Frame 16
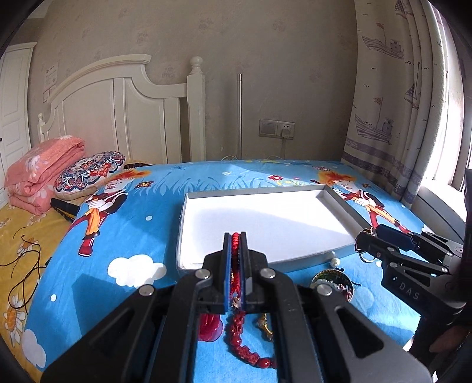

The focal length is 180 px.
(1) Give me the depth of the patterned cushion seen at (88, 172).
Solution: It's about 51.7 cm away.
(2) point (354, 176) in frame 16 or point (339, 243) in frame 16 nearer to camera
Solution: Going with point (339, 243) in frame 16.
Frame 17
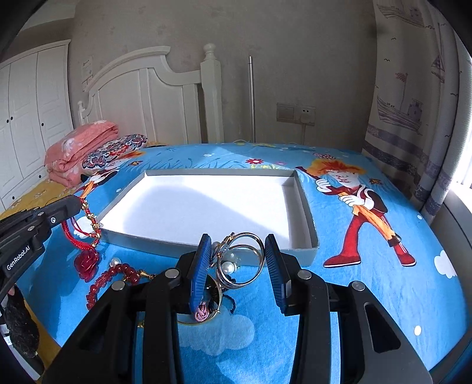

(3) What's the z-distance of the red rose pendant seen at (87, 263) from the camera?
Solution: Somewhere near 15.6 cm.
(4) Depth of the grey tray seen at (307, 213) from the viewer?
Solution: Maybe 21.5 cm.
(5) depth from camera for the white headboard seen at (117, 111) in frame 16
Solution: Looks like 76.2 cm.
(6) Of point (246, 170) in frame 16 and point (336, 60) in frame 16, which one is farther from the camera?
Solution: Point (336, 60) in frame 16.
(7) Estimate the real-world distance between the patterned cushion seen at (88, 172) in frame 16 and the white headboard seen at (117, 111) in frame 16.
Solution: Estimated: 44.7 cm.
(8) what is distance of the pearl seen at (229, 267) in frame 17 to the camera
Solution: 17.3 cm.
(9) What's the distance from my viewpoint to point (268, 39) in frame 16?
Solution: Looks like 62.1 cm.
